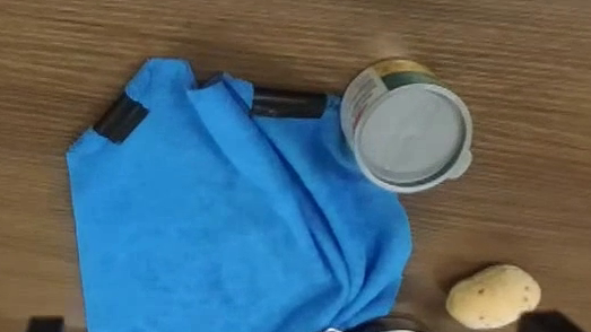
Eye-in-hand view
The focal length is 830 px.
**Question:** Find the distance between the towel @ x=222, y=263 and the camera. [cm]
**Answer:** About 59.0 cm

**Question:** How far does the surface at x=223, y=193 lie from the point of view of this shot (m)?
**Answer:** About 0.571 m

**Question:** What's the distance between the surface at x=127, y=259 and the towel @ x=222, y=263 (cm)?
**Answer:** About 6.8 cm

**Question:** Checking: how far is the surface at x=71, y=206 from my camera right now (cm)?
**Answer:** About 57.0 cm

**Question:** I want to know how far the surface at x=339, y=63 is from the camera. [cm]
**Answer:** About 55.2 cm

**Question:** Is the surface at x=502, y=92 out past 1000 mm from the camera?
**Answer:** Nope

